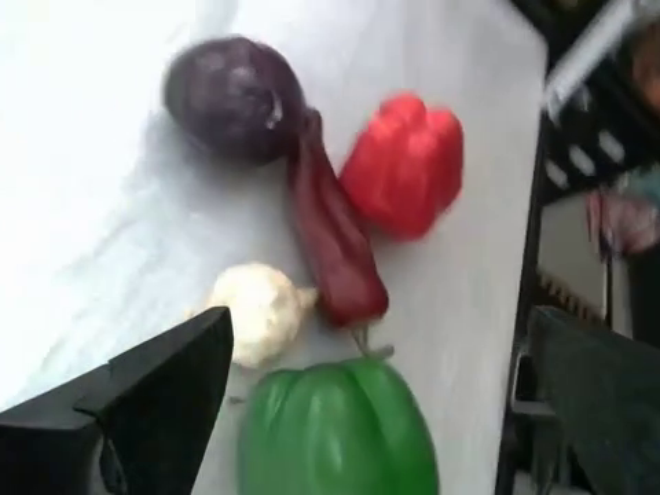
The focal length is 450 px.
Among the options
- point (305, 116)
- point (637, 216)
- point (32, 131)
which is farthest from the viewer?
point (637, 216)

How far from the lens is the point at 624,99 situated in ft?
1.848

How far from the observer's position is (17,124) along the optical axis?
19.8 cm

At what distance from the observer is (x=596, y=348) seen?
0.265 feet

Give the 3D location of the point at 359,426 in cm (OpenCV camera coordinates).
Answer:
(1.1, 6.5, 16.1)

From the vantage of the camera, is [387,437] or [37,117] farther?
[37,117]

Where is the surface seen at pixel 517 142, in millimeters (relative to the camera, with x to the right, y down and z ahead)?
(179, -100, 421)

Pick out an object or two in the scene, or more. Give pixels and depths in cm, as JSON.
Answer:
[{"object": "white garlic bulb", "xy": [256, 308], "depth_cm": 18.4}, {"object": "dark red chilli", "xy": [332, 234], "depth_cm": 22.8}, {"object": "green pepper", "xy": [336, 433], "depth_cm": 15.7}, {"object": "red pepper", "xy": [404, 162], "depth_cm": 22.5}]

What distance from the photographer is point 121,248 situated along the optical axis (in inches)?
8.06

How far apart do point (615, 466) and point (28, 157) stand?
0.232 metres

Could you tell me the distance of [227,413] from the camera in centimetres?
20.6

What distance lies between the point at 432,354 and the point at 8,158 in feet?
0.806

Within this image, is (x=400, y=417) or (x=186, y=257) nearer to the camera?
(x=400, y=417)

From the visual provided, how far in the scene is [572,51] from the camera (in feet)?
1.598

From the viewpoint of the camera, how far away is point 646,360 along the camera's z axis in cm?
7.3

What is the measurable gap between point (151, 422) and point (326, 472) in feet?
0.320

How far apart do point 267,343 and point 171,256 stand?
0.225ft

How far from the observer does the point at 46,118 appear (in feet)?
0.674
